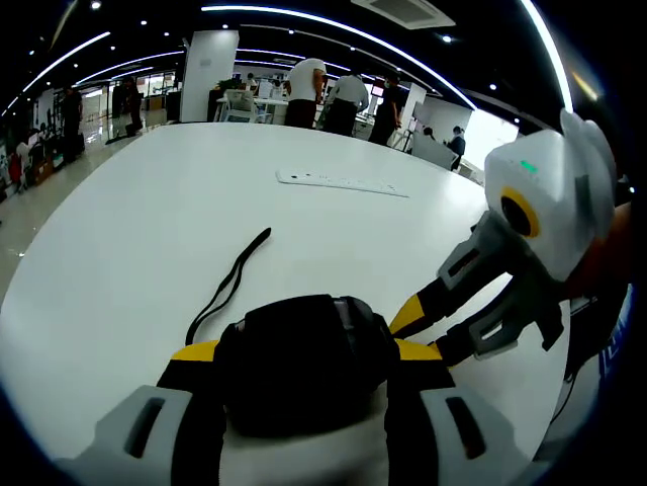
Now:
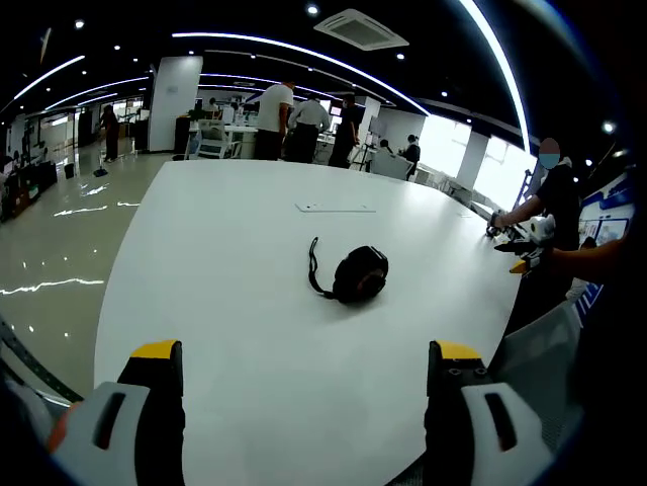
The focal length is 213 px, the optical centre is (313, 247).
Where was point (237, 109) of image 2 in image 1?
[278, 86]
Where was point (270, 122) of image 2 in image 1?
[302, 92]
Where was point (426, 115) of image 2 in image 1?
[472, 109]
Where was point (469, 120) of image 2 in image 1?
[517, 120]
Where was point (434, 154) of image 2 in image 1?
[478, 151]
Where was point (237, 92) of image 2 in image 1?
[277, 69]
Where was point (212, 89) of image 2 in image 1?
[251, 65]
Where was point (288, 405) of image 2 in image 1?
out of view
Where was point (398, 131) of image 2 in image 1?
[444, 122]
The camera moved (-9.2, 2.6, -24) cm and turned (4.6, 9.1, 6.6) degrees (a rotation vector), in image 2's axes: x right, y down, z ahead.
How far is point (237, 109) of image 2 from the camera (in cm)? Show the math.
Same point in image 1: (278, 86)
Lens distortion: too large to triangulate
Estimated depth ≈ 454.5 cm
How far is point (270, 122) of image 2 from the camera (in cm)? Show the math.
Same point in image 1: (302, 92)
Lens distortion: too large to triangulate
Estimated depth ≈ 235.4 cm
